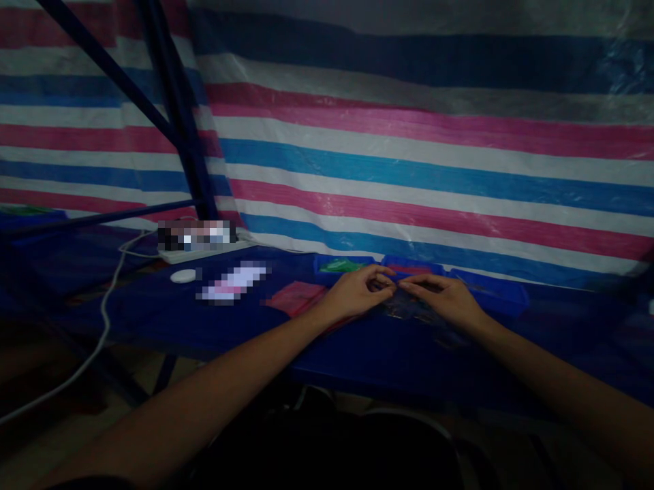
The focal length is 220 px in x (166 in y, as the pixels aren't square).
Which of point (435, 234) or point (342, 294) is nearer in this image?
point (342, 294)

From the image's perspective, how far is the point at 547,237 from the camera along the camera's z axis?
0.492 meters

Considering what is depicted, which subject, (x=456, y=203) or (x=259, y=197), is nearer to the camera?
(x=456, y=203)

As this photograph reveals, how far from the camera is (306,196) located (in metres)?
0.581

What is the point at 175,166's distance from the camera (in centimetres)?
65.9

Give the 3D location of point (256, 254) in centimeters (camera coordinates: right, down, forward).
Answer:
(-22.7, 4.0, 75.3)

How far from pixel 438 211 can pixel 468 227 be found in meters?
0.099

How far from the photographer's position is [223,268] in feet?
2.203

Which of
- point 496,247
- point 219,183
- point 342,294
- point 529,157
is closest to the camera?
point 342,294

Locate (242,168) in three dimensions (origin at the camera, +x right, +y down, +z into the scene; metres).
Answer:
(-0.229, -0.278, 0.644)

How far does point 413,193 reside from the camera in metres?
0.549

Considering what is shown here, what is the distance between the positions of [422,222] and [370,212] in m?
0.145

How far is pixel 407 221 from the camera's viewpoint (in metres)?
0.579

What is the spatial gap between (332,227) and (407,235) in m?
0.212

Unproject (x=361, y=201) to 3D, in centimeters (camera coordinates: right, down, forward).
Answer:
(9.0, -15.0, 57.7)

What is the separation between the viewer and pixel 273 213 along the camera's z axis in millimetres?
686

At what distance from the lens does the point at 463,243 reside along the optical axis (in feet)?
1.857

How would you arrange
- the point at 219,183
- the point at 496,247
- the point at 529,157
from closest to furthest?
the point at 529,157
the point at 496,247
the point at 219,183

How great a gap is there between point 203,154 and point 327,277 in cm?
51.8

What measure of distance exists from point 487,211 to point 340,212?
1.225ft

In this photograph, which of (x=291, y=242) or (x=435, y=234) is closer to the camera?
(x=435, y=234)

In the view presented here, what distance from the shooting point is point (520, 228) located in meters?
0.506

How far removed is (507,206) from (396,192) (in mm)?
273
